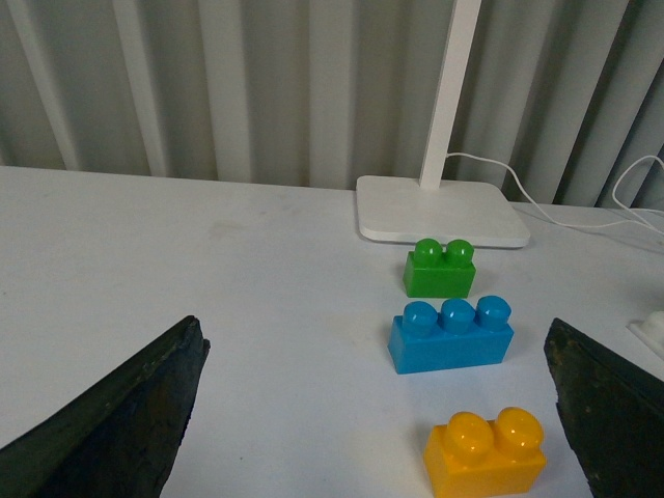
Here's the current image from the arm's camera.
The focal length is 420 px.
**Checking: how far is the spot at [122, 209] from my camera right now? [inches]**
21.8

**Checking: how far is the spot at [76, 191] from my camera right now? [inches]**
23.1

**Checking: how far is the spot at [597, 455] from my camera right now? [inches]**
3.2

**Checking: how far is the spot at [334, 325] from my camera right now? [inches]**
15.3

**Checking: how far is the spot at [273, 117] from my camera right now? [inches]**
26.0

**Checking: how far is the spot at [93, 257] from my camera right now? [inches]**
18.1

